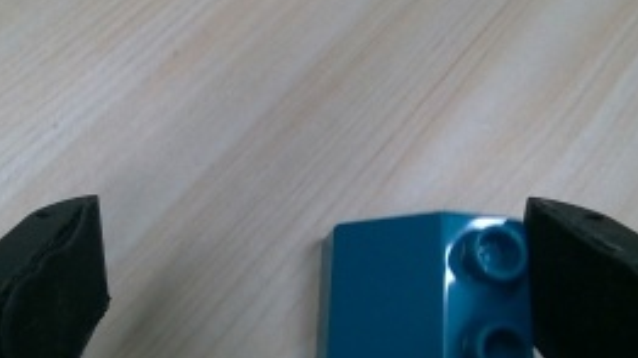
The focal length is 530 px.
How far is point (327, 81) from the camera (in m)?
0.134
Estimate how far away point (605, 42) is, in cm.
14.4
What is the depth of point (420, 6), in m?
0.143
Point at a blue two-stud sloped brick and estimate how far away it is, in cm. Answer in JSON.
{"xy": [424, 310], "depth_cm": 9.2}
